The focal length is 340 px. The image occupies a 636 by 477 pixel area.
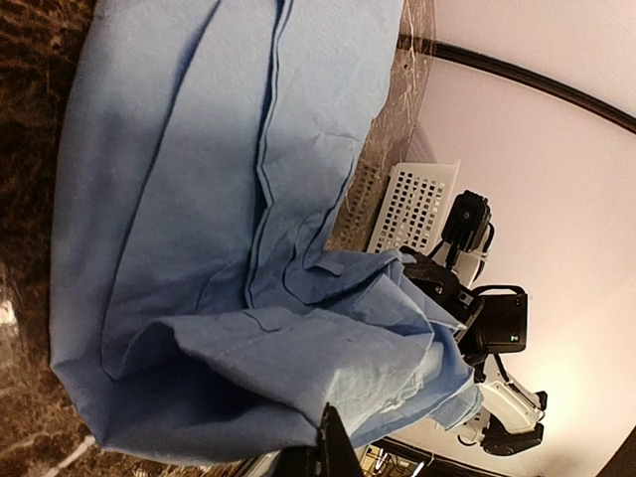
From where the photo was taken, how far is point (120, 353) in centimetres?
10.9

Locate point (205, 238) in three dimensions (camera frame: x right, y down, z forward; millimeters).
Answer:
(-43, 0, 138)

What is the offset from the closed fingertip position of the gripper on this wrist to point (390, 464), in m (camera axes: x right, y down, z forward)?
(0.230, 0.593, 0.725)

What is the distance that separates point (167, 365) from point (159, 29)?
4.47 inches

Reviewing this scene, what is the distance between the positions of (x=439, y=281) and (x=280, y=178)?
18.0cm

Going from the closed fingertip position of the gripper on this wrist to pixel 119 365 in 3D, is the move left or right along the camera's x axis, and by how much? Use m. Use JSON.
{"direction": "left", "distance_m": 0.074}

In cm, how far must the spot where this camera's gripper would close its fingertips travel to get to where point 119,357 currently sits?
7.6

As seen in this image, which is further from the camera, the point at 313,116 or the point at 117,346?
the point at 313,116

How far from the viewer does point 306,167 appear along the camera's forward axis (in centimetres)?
19.2

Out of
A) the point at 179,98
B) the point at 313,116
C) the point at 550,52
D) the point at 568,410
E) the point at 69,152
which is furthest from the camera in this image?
the point at 568,410

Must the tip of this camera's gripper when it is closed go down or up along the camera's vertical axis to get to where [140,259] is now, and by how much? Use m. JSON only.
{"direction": "up", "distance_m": 0.047}

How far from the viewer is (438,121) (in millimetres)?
738

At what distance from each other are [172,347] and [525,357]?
0.872m

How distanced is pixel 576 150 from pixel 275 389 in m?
0.879

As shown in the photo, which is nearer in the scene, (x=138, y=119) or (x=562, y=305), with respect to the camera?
(x=138, y=119)

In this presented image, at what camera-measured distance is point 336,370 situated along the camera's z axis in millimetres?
94

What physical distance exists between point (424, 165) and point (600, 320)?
63.7 centimetres

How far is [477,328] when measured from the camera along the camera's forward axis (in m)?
0.329

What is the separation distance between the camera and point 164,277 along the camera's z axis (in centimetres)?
12.3

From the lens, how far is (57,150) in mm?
72

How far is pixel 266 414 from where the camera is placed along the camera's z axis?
0.269 ft

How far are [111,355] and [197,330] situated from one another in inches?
1.43

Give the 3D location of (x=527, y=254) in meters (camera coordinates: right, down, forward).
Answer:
(0.514, 0.036, 0.691)

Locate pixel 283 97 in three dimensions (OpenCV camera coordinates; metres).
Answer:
(-0.012, -0.065, 0.148)

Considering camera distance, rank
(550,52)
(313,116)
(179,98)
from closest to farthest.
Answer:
(179,98)
(313,116)
(550,52)

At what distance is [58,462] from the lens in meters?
0.093
